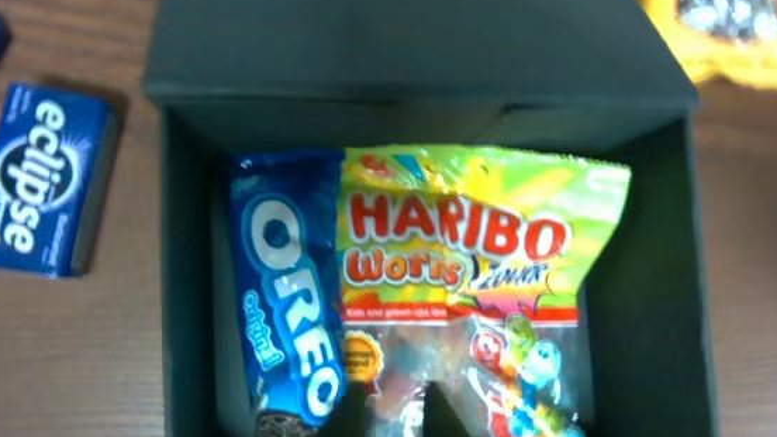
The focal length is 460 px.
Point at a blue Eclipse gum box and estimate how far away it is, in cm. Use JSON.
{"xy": [41, 181], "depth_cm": 18.4}
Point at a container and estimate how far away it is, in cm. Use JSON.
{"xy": [655, 272], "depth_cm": 19.6}
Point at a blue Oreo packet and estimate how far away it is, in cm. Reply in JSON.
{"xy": [282, 358], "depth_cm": 17.4}
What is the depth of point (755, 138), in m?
0.28
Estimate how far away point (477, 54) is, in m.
0.17
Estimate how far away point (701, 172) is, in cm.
27.3
